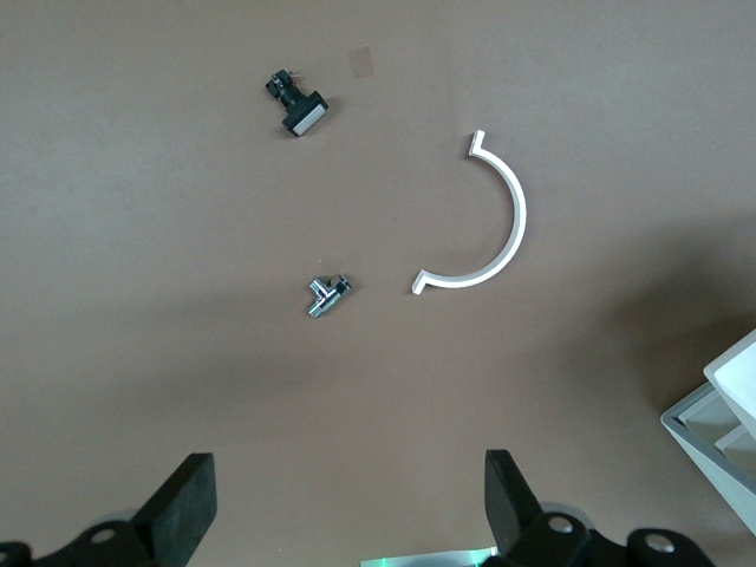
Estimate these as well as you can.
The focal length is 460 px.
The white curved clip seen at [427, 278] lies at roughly 0.526m from the camera.
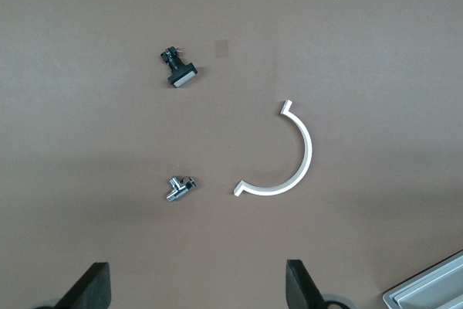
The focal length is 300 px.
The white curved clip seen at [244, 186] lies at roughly 0.544m from the camera.
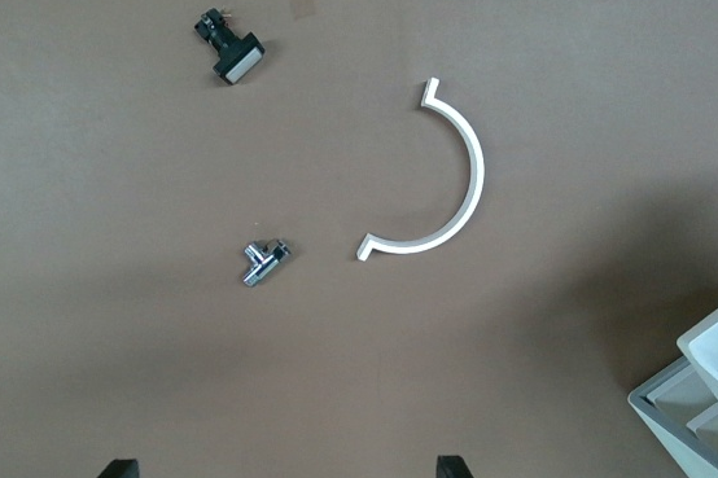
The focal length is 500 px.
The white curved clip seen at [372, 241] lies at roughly 0.524m from the camera.
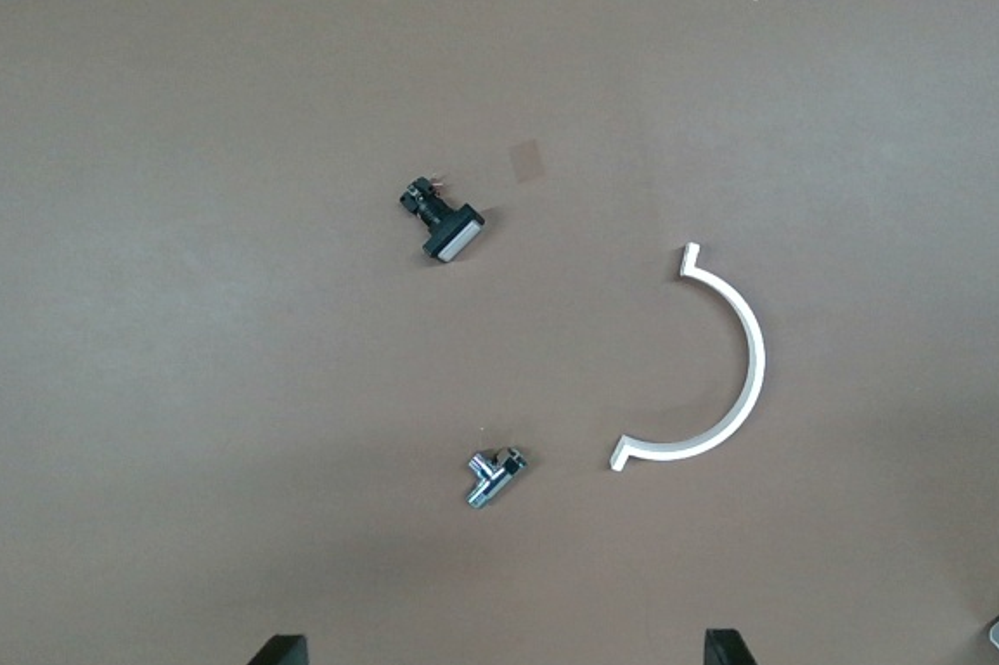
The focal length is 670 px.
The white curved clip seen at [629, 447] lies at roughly 0.554m from the camera.
